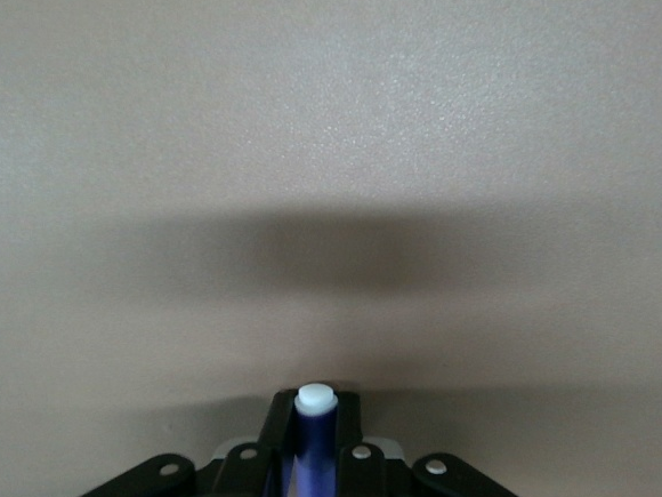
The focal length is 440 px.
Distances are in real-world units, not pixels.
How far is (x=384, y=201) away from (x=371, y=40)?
48 millimetres

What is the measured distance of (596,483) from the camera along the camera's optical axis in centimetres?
14.7

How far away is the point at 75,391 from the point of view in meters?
0.162

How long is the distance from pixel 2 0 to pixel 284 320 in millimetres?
133

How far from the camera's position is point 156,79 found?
14.0 centimetres

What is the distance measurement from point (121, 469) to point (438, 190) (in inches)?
6.02

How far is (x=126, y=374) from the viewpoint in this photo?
15.8 centimetres

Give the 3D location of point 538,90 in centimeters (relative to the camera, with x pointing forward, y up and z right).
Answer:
(12.9, 4.7, 6.1)

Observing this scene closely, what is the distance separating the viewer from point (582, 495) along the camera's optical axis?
148 millimetres

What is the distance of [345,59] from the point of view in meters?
0.133

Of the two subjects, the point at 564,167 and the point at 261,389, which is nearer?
the point at 564,167

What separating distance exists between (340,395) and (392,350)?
0.080 ft

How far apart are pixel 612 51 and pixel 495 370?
0.102 m

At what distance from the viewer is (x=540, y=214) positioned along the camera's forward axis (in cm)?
13.4

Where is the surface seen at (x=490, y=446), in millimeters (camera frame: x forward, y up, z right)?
(149, -68, 55)

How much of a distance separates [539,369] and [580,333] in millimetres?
18

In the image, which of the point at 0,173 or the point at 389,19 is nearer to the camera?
the point at 389,19

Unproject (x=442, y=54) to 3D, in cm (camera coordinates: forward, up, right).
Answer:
(13.0, 5.7, 3.3)

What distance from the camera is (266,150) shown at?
0.459ft

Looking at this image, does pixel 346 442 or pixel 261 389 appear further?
pixel 261 389

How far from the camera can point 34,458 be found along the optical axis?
168mm
